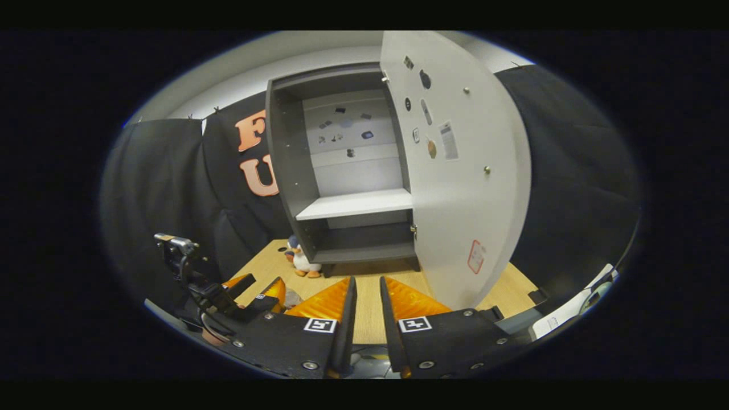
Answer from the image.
**Question:** What's the z-distance of the surface at 215,212 from the camera? [cm]
**Answer:** 81 centimetres

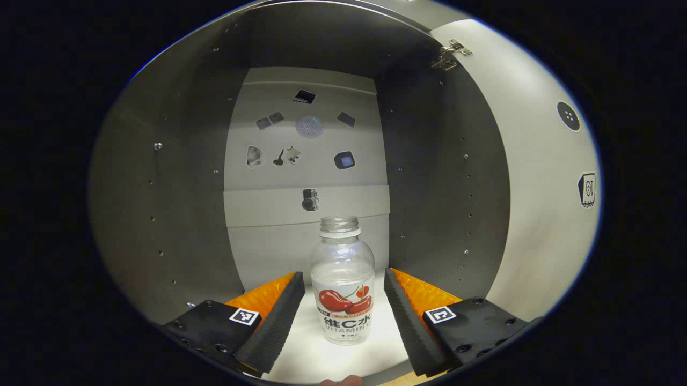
**Question:** What's the z-distance of the surface at 455,139 from the camera? [cm]
**Answer:** 21 centimetres

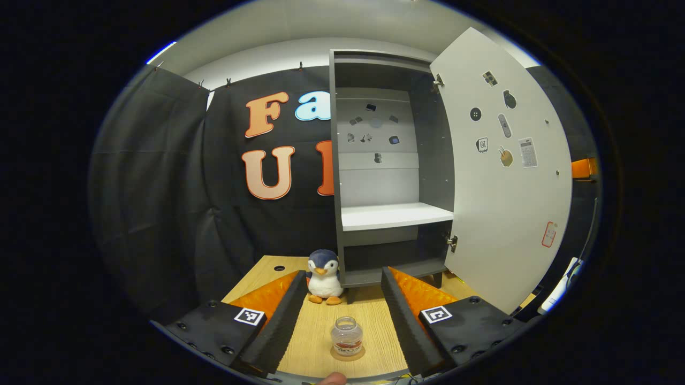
**Question:** What's the z-distance of the tall grey cabinet located at 336,160 from the camera? [cm]
**Answer:** 41 centimetres

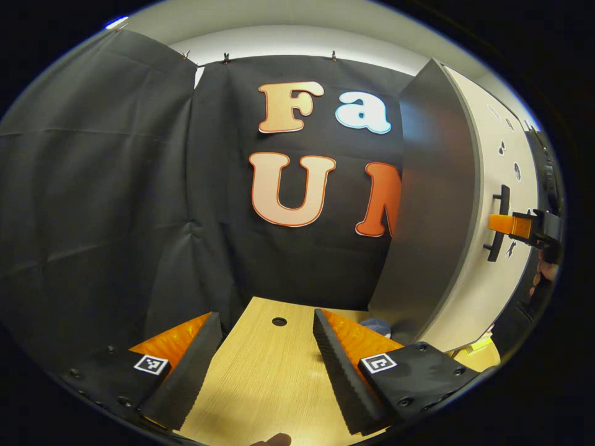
**Question:** What's the z-distance of the surface at 384,215 from the camera? [cm]
**Answer:** 73 centimetres

